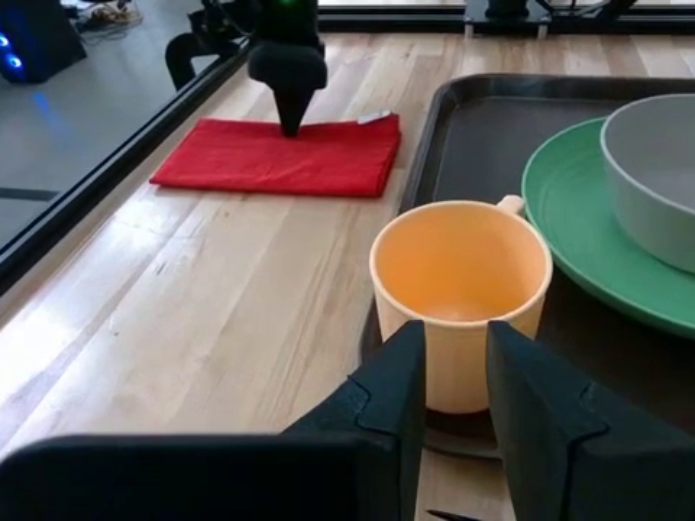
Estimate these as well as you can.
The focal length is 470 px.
In gripper-forward terms, how far away is the cup from the tips (m)?
Answer: ~0.166 m.
If the jaws kept going straight ahead, would they pass within 0.032 m of the cup? Yes or no?
Answer: No.
